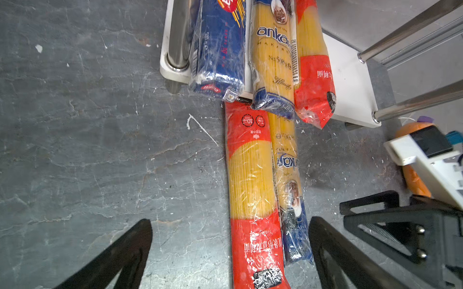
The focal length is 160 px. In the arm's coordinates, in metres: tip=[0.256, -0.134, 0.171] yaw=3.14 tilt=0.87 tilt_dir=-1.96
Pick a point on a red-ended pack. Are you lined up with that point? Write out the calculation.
Red-ended pack: at (250, 187)
Spot straight below the gripper: (184, 210)
Offset right in the image ≈ 0.092 m
Offset up in the image ≈ 0.029 m
Image right, in the arm's axes = (cos(yaw), sin(yaw)) = (cos(3.14), sin(3.14)) = (-1.000, 0.002)
Image up, in the arm's axes = (-sin(yaw), cos(yaw)) = (-0.002, -1.000)
Move = offset right × image right + offset up × image up = 0.092 × (-1.000, 0.002) + 0.029 × (-0.002, -1.000) = (-0.092, -0.029) m
Target = tip + move = (0.256, -0.134) + (-0.092, -0.029) = (0.164, -0.163) m
Length of the move = √((-0.092)² + (-0.029)²) = 0.096 m
Lined up (within 0.02 m)? 0.096 ≥ 0.02, so no
